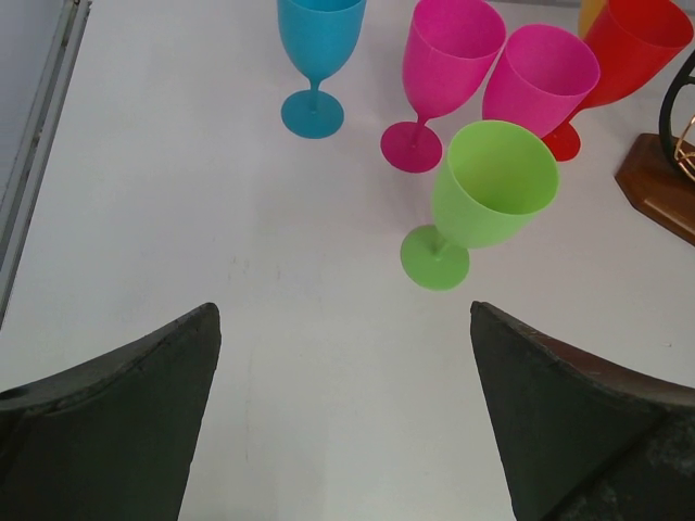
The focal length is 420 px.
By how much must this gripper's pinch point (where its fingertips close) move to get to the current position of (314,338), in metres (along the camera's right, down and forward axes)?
(-0.032, 0.055, 0.254)

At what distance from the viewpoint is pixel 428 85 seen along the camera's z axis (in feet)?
1.225

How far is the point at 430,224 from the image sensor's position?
1.532 ft

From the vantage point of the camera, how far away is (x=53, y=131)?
0.473m

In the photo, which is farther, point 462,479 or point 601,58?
point 601,58

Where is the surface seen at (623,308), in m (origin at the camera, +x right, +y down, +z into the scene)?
(0.295, 0.051, 0.451)

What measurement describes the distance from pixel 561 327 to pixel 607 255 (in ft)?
0.368

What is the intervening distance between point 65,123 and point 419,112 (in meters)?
0.391

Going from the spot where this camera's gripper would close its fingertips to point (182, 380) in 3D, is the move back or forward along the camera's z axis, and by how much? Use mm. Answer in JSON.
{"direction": "back", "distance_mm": 34}

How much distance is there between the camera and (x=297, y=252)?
1.431ft

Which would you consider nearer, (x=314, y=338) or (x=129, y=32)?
(x=314, y=338)

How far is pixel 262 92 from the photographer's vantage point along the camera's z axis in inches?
20.26

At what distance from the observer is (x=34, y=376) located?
36.3 centimetres

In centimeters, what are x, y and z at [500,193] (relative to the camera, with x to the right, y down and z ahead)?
(12.6, -5.7, 35.7)

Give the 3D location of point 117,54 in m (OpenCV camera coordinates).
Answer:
(-0.287, -0.254, 0.515)

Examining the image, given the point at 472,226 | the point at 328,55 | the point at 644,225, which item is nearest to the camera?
the point at 472,226

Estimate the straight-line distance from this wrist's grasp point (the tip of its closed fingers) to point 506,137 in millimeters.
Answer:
240

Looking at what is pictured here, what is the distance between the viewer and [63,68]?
51.8 cm

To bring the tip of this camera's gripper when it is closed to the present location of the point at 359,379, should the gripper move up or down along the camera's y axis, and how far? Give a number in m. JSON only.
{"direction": "down", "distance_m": 0.091}

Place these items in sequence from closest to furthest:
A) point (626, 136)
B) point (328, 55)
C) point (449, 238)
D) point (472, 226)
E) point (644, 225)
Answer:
point (472, 226)
point (449, 238)
point (328, 55)
point (644, 225)
point (626, 136)

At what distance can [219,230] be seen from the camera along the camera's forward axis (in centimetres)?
43.6

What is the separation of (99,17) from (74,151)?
20.9 cm

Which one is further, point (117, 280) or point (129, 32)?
point (129, 32)

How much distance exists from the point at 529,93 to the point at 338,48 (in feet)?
0.563

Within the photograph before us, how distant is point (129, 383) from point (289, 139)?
438mm

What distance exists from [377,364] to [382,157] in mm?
239

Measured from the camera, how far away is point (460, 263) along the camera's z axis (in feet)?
1.477
